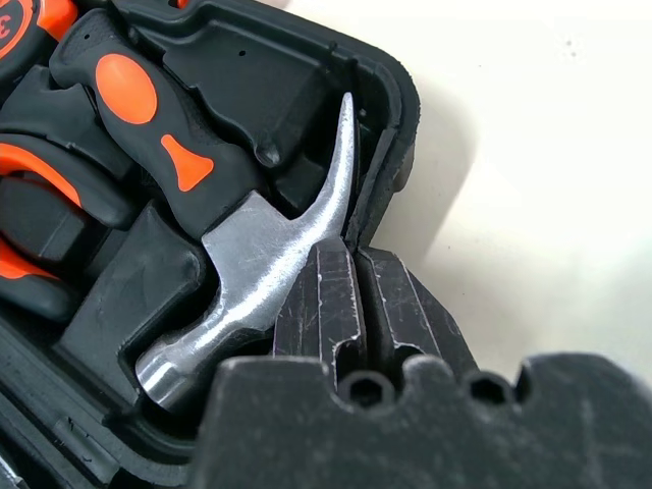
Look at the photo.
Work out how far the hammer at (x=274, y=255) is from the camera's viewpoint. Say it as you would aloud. One hundred five millimetres
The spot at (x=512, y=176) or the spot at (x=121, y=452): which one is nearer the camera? The spot at (x=121, y=452)
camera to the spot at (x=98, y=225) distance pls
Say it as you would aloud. One hundred thirty-seven millimetres
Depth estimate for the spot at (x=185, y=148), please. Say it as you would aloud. One hundred twenty-eight millimetres
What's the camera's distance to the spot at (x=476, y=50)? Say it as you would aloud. One hundred thirty-eight millimetres
